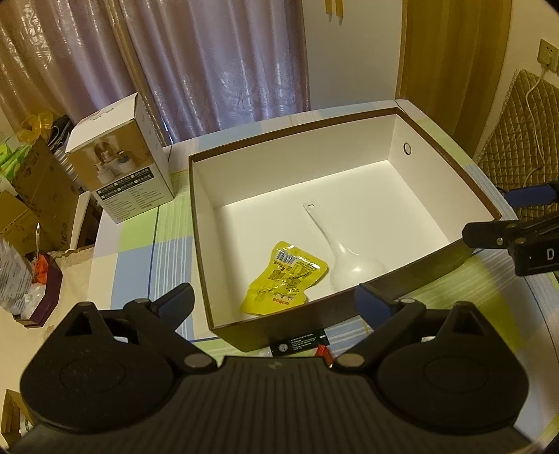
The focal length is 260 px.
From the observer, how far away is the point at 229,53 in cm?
113.7

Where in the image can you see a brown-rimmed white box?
(201, 224)

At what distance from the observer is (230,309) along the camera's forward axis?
11.64 inches

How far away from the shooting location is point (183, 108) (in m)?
1.30

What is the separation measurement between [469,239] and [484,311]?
226mm

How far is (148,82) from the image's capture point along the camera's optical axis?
1.09 m

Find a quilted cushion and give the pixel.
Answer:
(517, 139)

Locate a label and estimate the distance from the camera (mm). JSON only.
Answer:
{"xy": [301, 342], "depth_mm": 284}

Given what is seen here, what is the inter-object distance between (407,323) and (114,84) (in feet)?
4.82

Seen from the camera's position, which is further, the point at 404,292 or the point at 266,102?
the point at 266,102

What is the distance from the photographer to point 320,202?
41.4cm

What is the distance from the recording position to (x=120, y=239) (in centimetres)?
41.7

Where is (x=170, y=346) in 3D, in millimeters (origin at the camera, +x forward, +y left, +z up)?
(65, 30, -36)

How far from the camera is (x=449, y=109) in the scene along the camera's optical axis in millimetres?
656

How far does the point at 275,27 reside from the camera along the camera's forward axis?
3.461ft

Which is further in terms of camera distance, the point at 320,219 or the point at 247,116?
the point at 247,116

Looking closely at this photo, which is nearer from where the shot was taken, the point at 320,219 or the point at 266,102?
the point at 320,219

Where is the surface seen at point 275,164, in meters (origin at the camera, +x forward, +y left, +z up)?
(0.395, -0.001, 0.089)

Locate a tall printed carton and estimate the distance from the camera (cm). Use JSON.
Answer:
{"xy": [120, 163], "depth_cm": 35.8}

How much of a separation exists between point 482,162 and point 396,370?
3.481 feet

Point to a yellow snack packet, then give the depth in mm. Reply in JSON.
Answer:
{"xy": [284, 282], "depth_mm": 317}

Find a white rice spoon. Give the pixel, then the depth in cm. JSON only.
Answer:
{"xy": [343, 257], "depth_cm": 34.1}

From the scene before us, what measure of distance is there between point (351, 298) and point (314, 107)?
4.419ft
